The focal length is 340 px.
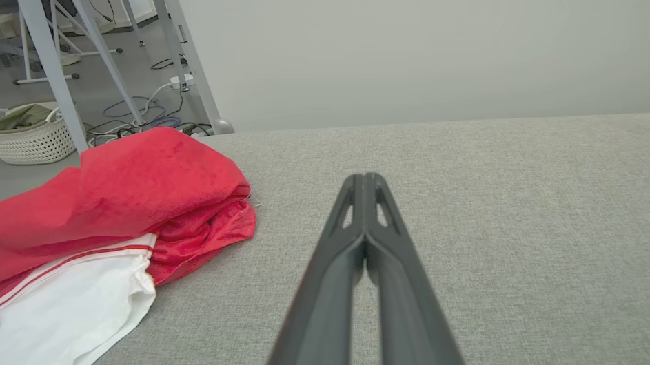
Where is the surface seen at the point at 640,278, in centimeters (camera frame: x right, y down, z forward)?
(23.1, 7.2, 22.7)

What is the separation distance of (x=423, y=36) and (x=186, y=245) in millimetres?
508

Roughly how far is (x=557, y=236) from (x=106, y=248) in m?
0.37

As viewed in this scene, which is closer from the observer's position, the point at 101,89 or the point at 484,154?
the point at 484,154

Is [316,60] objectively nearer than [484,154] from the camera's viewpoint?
No

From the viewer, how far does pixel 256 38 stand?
63.7 cm

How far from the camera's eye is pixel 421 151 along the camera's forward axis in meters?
0.38

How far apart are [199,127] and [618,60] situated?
1157mm

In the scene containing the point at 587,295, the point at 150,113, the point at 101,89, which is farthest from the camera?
the point at 101,89

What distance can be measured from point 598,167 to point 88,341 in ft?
1.57

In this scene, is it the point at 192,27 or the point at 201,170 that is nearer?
the point at 201,170

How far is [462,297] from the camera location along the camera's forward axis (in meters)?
0.24

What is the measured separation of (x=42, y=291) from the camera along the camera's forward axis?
277mm

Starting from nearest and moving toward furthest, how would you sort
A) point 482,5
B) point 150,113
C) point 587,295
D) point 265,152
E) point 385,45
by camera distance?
point 587,295 < point 265,152 < point 482,5 < point 385,45 < point 150,113

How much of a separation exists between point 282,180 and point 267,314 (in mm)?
154

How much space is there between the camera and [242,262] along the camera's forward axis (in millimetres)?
297

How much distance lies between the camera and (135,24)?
93.49 inches

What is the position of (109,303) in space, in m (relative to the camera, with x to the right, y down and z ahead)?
(-0.165, 0.093, 0.273)

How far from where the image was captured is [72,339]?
26.0cm

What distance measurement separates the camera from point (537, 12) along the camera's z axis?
50.9cm

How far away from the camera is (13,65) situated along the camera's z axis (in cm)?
217.9

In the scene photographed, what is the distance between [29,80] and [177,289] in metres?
2.37

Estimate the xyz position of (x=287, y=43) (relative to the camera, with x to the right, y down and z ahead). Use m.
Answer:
(-0.071, -0.266, 0.630)
